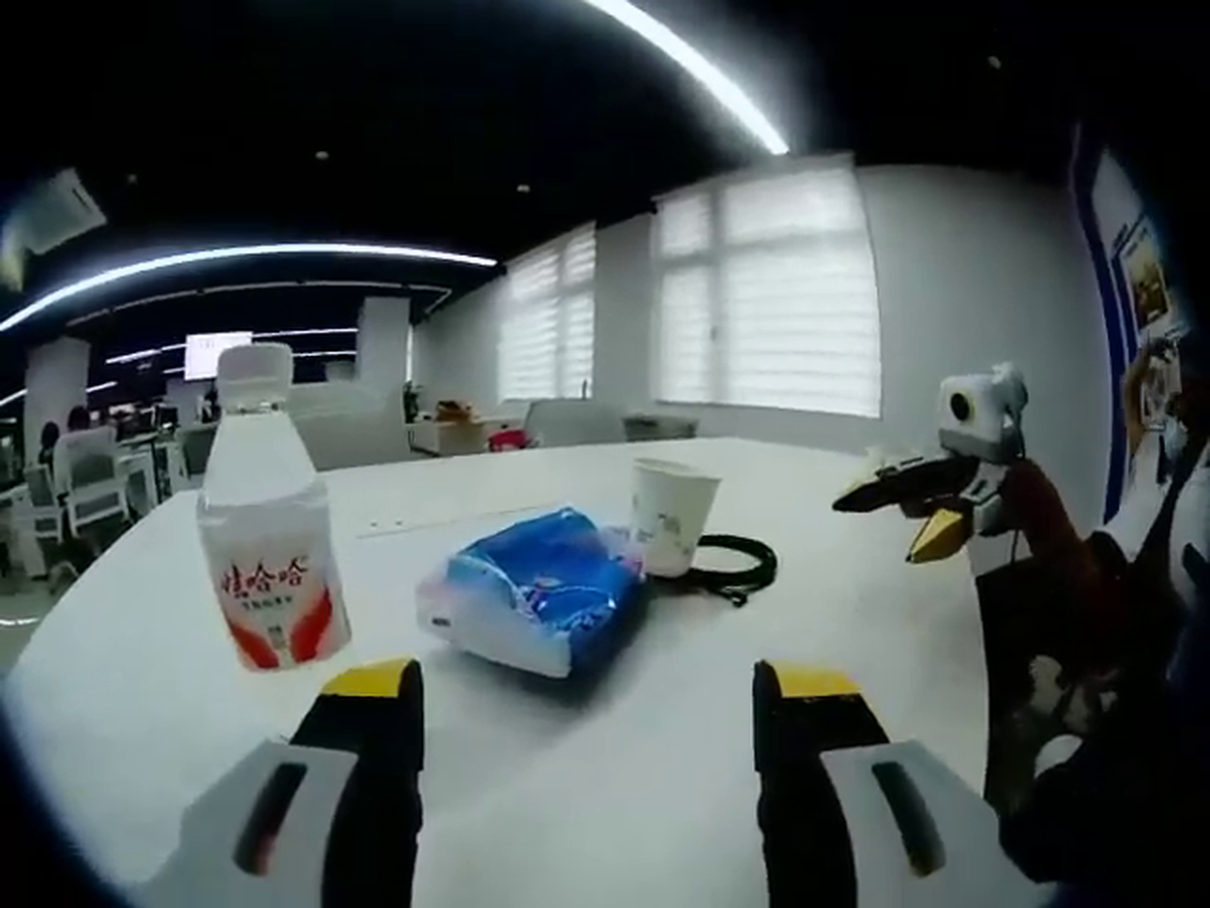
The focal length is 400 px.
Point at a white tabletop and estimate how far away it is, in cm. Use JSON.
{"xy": [662, 757], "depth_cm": 15.3}
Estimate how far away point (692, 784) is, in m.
0.135
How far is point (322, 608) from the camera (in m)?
0.113
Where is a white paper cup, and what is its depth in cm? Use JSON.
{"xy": [674, 515], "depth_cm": 29.5}
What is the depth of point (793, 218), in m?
1.980
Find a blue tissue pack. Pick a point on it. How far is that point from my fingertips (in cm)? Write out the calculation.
Where the fingertips would meet: at (591, 634), depth ≈ 12.4 cm
Blue tissue pack: at (539, 591), depth ≈ 21.3 cm
Ahead = object depth - fingertip depth = 21.3 - 12.4 = 8.9 cm
Right of the fingertips ≈ -3.0 cm
Down from the fingertips ≈ 1.1 cm
Total distance = sqrt(ahead^2 + right^2 + down^2) = sqrt(8.9^2 + (-3.0)^2 + 1.1^2) = 9.5 cm
